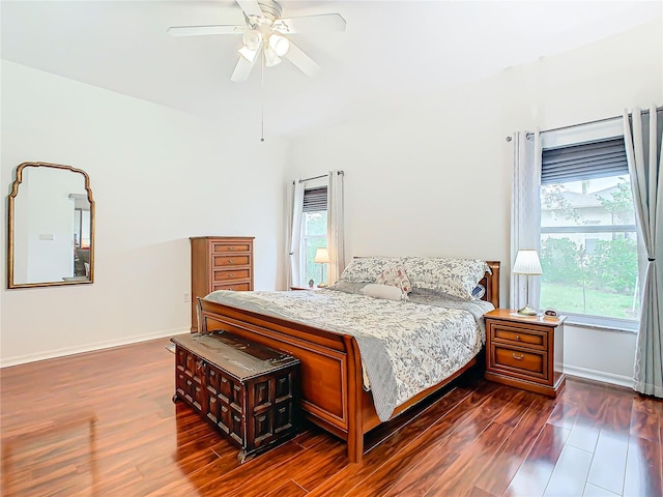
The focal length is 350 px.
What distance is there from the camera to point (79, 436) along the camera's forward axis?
2.12 m

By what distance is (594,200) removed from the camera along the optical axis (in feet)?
9.98

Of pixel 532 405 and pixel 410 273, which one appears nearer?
pixel 532 405

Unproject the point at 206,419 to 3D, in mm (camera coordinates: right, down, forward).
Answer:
(-813, 1117, 2252)

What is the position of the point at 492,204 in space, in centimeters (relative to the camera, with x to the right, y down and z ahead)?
(163, -45, 351)

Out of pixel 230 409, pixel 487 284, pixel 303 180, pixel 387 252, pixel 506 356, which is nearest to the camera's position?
pixel 230 409

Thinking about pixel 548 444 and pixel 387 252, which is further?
pixel 387 252

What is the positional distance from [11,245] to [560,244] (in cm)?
521

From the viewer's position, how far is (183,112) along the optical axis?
14.9 ft

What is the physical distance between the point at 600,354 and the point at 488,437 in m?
1.57

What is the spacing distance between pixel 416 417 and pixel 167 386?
200 centimetres

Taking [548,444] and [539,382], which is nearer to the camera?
[548,444]

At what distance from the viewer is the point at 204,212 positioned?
15.7ft

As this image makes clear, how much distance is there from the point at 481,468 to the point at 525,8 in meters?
3.04

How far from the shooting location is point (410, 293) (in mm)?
3451

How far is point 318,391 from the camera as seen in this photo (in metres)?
2.07

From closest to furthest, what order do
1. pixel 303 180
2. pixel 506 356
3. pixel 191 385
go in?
pixel 191 385 → pixel 506 356 → pixel 303 180

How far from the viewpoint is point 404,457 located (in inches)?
75.5

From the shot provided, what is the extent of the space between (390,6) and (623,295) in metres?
2.95

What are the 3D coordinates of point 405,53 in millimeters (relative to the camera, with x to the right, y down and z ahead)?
(657, -1732, 3066)

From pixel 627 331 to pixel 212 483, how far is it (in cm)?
322

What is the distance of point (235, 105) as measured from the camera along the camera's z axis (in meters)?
4.32

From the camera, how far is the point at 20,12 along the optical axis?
260 cm
